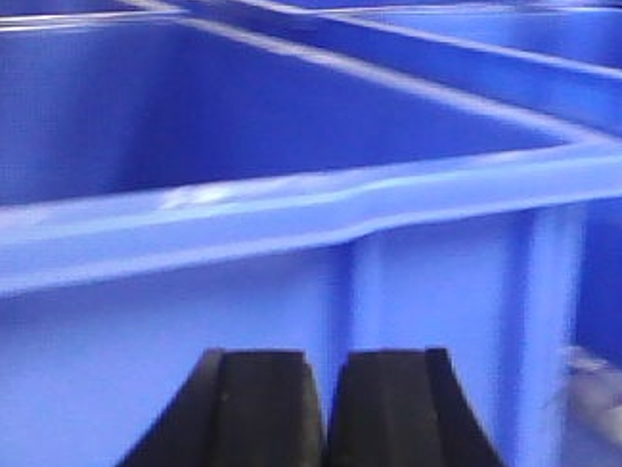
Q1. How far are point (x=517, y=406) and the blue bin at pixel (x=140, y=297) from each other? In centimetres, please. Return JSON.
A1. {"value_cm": 16.7}

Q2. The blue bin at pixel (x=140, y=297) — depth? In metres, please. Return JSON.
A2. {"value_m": 0.270}

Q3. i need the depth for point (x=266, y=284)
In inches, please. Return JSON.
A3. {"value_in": 11.3}

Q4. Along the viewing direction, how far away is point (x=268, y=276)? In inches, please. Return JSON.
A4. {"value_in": 11.3}

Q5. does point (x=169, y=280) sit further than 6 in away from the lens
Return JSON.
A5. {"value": true}

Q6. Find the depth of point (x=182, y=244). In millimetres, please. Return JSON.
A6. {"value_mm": 255}

